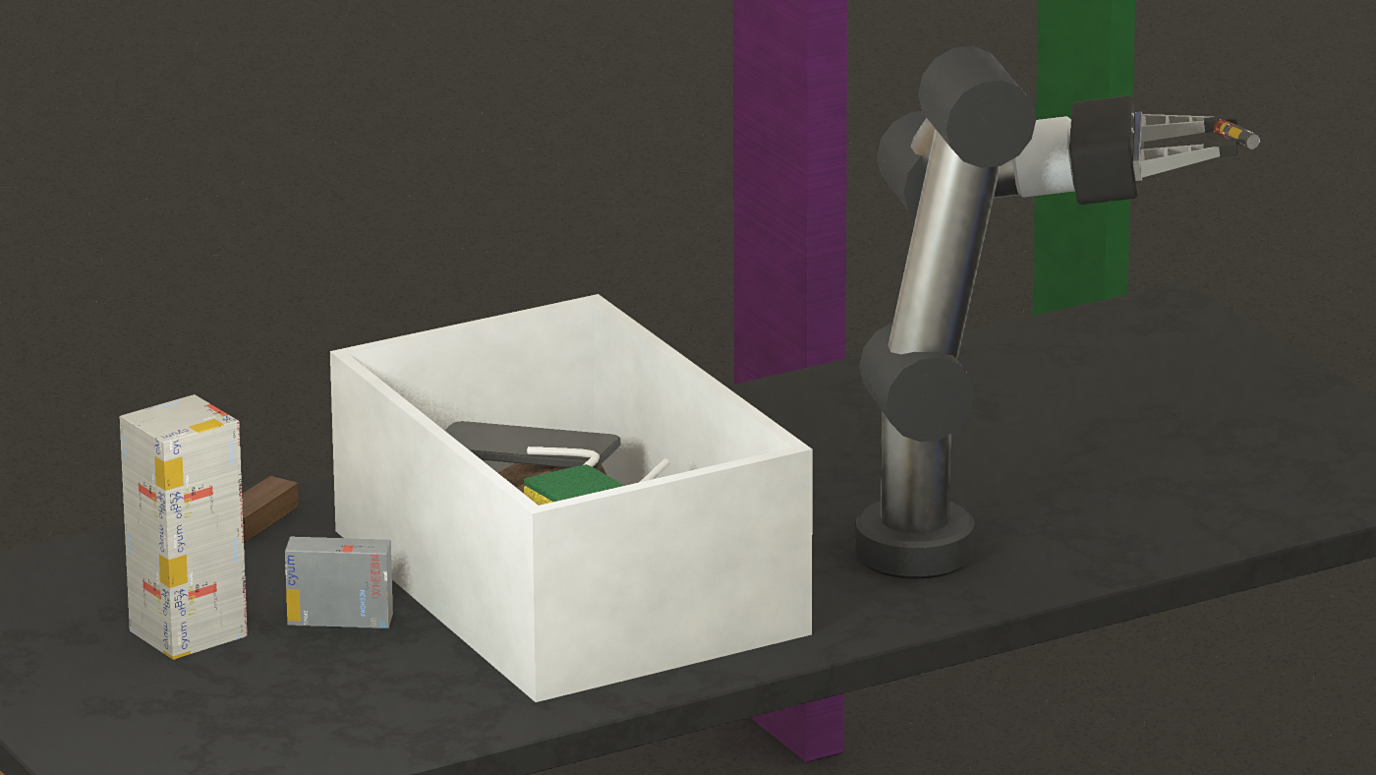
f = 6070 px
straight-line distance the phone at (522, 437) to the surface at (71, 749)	0.54 metres
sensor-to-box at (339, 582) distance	5.09 metres
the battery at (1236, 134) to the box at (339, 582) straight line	0.85 metres
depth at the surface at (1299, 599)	7.17 metres
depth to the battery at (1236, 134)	5.13 metres
